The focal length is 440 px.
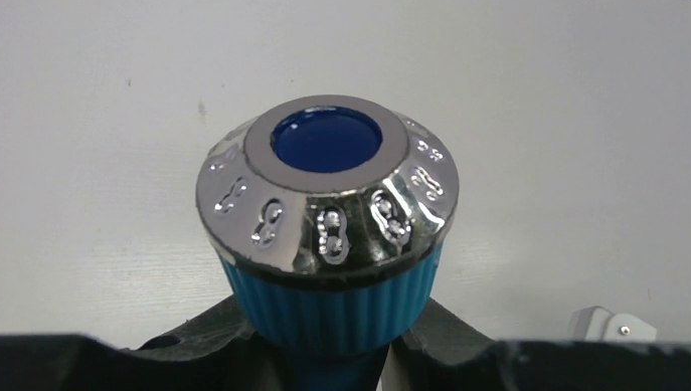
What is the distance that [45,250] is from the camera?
1.248 ft

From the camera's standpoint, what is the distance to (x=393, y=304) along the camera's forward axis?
0.07 metres

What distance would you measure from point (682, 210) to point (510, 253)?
289mm

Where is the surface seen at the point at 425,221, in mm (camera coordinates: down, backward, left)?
(4, -67, -13)

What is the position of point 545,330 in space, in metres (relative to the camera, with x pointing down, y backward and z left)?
(0.149, -0.471, -0.222)

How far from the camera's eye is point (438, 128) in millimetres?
519

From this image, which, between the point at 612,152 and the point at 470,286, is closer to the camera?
the point at 470,286

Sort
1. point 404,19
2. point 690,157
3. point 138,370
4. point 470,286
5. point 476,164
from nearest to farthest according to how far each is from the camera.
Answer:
point 138,370, point 470,286, point 476,164, point 404,19, point 690,157

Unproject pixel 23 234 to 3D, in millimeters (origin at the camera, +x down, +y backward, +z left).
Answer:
(34, -380, 279)

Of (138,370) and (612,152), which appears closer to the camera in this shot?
(138,370)

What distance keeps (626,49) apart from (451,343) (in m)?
0.74

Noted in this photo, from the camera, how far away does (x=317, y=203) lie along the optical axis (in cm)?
6.6

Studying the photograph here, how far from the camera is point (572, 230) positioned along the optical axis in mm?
522

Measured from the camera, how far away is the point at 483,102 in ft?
1.80

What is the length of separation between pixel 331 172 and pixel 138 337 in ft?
1.23

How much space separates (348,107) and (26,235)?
41.2cm

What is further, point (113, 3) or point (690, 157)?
point (690, 157)

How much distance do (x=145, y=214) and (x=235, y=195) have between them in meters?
0.38

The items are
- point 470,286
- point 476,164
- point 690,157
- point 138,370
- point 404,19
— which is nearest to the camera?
point 138,370

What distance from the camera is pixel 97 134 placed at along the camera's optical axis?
16.60 inches

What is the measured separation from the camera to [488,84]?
0.56 meters

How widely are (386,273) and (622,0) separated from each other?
81.0cm

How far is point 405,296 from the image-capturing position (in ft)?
0.23
